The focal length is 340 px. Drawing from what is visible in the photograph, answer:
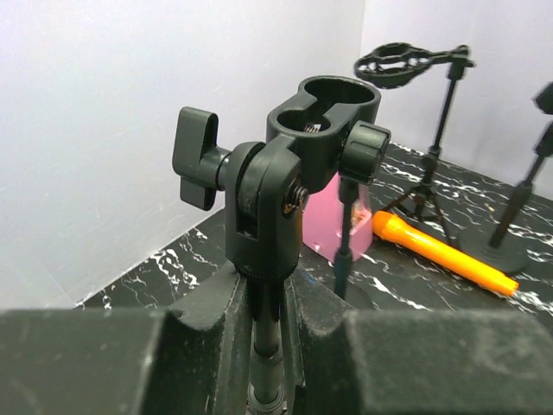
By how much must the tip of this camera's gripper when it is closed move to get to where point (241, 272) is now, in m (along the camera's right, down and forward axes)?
(-0.007, 0.001, -0.047)

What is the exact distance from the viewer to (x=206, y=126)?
86mm

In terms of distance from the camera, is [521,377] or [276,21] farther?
[276,21]

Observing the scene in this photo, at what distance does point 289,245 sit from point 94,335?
0.211ft

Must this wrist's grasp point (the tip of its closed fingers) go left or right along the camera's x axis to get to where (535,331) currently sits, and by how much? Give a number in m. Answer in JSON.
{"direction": "right", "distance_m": 0.028}

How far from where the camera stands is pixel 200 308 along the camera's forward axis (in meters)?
0.08

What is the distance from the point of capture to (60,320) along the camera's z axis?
0.03m

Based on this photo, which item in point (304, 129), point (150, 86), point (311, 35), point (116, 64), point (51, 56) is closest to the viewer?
point (304, 129)

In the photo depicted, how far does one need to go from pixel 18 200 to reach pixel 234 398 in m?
0.49

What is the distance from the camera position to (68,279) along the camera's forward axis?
53.6 centimetres

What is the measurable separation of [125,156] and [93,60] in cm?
14.2

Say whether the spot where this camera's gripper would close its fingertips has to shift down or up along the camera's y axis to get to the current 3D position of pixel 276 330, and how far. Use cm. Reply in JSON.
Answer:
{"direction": "down", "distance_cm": 2.3}

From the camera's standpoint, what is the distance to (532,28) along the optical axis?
1.857 ft

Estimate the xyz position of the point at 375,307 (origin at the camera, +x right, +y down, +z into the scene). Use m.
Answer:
(0.161, 0.148, 0.515)

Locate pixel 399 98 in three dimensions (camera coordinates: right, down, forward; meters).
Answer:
(0.309, -0.268, 0.804)

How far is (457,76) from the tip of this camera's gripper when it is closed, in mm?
414

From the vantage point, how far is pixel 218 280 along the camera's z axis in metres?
0.10

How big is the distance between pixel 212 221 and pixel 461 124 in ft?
1.88

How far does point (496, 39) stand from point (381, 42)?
23.5 centimetres

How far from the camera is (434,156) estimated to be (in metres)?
0.52

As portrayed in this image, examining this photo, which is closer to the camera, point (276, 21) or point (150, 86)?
point (150, 86)

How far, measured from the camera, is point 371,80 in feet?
1.45

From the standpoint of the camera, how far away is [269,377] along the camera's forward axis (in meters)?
0.13

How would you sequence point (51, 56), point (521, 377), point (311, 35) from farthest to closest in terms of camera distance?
1. point (311, 35)
2. point (51, 56)
3. point (521, 377)

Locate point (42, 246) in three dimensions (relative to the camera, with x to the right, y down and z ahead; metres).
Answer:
(-0.331, 0.053, 0.487)

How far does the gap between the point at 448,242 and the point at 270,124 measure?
0.58m

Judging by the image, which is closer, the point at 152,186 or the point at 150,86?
the point at 150,86
